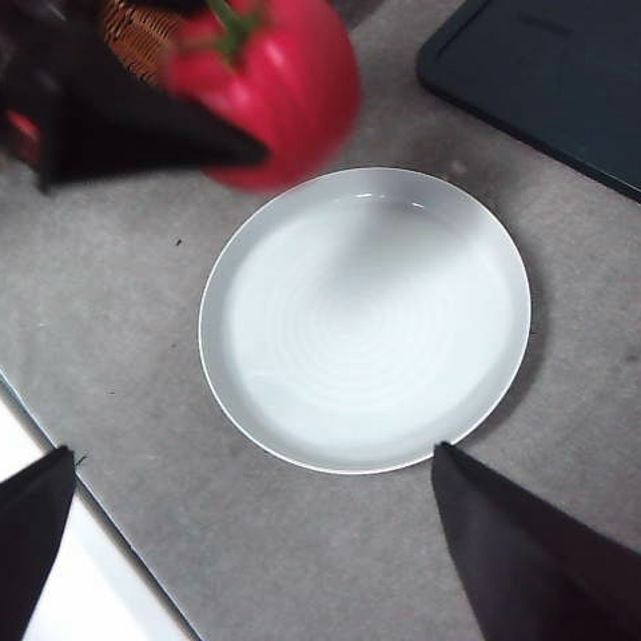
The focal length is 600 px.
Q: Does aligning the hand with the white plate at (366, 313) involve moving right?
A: Yes.
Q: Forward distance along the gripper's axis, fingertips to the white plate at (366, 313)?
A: 22.4 centimetres.
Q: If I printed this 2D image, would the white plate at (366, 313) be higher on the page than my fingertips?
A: Yes.
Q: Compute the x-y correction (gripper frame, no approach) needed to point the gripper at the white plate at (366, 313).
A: 6.5 centimetres right, then 5.2 centimetres down.
